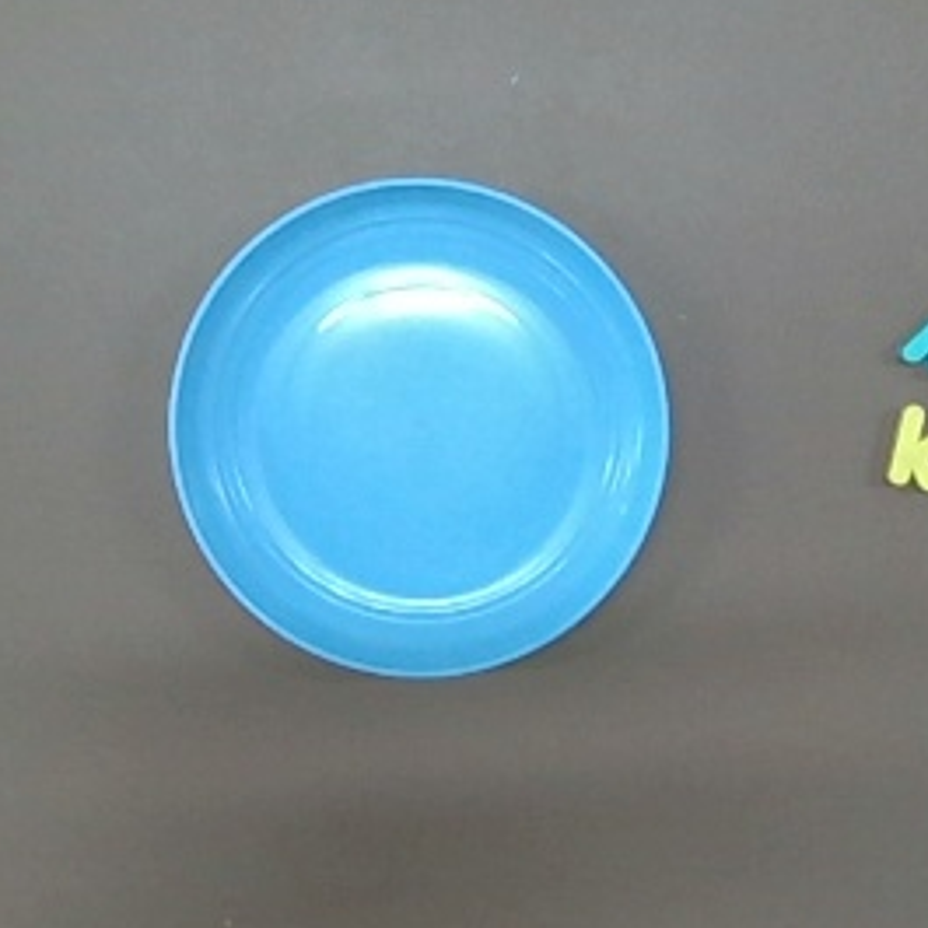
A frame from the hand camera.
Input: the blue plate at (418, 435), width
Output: Around 19.7 centimeters
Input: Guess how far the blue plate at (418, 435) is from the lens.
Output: Around 55.5 centimeters
